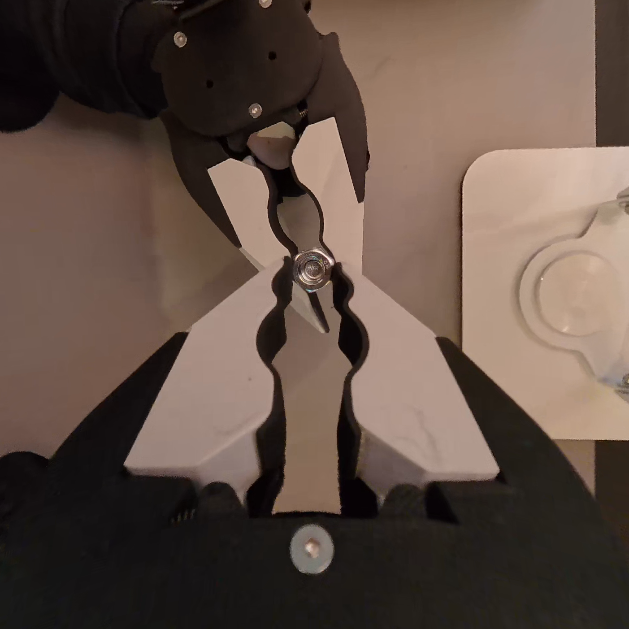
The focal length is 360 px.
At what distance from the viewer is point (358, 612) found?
0.045 metres

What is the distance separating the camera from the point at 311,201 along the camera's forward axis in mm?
293

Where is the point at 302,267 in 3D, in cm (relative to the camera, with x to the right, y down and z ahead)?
(-0.5, -1.9, 14.8)

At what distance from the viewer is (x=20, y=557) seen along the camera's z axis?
0.053 meters

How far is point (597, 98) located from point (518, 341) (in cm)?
19.9

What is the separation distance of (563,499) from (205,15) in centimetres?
20.1

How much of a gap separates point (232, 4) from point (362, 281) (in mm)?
133

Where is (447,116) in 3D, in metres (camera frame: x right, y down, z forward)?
(0.106, -0.159, 0.284)

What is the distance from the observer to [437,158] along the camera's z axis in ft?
0.940

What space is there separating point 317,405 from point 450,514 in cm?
24.6

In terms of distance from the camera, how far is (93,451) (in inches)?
2.62

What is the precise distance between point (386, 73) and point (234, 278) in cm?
20.6

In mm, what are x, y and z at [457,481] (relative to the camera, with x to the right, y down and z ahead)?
(24, 29, 64)

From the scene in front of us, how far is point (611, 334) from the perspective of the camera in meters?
0.280

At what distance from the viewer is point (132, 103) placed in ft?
0.818

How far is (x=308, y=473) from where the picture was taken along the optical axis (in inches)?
11.98

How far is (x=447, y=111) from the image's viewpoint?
28.4 centimetres
